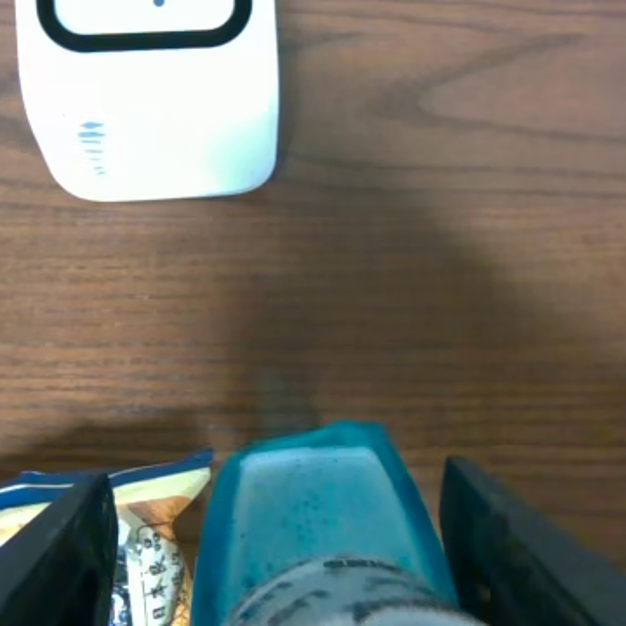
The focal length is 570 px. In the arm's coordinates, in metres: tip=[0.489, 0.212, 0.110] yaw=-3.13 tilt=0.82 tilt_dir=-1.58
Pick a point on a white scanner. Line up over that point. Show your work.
White scanner: at (150, 72)
Where the gripper would land: (256, 529)
Offset right in the picture: about -0.037 m
Offset up in the picture: about 0.139 m
Picture right, in the arm's axes = (cos(yaw), sin(yaw)) = (cos(-3.13), sin(-3.13)) = (-1.000, -0.012)
Picture up, in the arm's axes = (-sin(yaw), cos(yaw)) = (0.012, -1.000)
Move = offset right * picture right + offset up * picture up = -0.037 * (-1.000, -0.012) + 0.139 * (0.012, -1.000) = (0.039, -0.139) m
New position = tip + move = (0.489, 0.212) + (0.039, -0.139) = (0.528, 0.073) m
Distance to move = sqrt(0.039^2 + (-0.139)^2) = 0.144 m
Lined up before the move (within 0.02 m)? 0.144 >= 0.02, so no
